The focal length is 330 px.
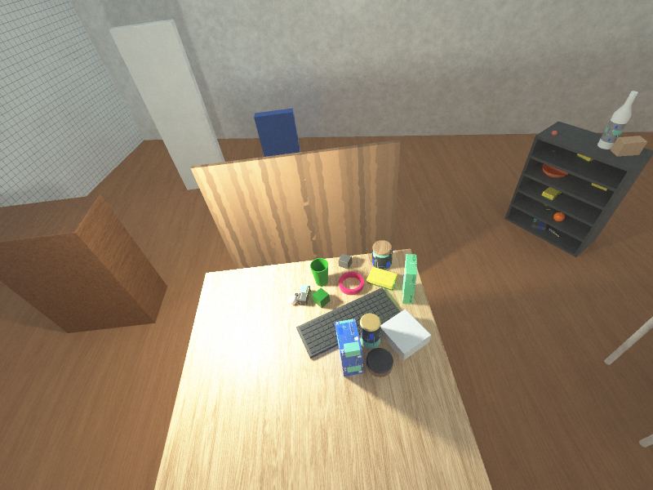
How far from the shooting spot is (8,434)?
1.798m

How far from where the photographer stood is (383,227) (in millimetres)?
1766

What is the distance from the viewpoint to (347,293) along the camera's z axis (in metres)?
1.284

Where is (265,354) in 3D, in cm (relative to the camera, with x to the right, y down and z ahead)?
(-20.9, 37.7, 115.0)

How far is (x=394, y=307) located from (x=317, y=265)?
0.333 metres

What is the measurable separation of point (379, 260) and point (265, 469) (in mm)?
780

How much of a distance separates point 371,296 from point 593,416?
4.274 feet

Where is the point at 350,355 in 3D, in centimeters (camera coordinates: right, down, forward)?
(7.0, 32.2, 97.3)

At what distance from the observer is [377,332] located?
3.476 feet

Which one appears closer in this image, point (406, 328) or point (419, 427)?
point (419, 427)

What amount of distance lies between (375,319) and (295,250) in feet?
2.856

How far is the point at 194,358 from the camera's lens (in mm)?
1166

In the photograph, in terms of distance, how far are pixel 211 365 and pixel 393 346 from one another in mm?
622

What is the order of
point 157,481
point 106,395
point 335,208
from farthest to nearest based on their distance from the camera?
point 106,395, point 335,208, point 157,481

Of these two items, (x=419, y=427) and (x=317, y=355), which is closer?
(x=419, y=427)

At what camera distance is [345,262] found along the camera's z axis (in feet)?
4.433

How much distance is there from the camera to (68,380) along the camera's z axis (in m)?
1.985

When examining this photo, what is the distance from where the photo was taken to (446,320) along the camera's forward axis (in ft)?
6.590

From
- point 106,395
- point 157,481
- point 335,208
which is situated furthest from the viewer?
point 106,395

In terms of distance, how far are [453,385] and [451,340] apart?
0.965 m

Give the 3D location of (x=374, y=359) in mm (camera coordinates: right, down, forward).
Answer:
(152, 364, 1063)

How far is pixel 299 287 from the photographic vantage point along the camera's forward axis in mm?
1336

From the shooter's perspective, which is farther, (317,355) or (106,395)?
(106,395)
